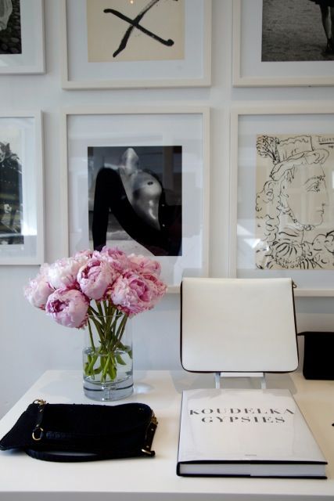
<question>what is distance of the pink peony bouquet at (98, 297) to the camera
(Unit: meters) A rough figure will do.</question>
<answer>Approximately 1.37 m</answer>
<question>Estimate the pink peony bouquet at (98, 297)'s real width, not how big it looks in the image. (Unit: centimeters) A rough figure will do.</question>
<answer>Approximately 30 cm</answer>
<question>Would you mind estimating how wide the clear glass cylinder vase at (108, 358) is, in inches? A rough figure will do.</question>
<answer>Approximately 5 in</answer>
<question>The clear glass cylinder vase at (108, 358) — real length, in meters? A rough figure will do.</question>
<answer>Approximately 0.20 m</answer>
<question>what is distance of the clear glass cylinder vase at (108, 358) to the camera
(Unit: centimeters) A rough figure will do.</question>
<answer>Approximately 145 cm</answer>
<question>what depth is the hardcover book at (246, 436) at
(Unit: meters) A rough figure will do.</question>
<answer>Approximately 1.23 m</answer>
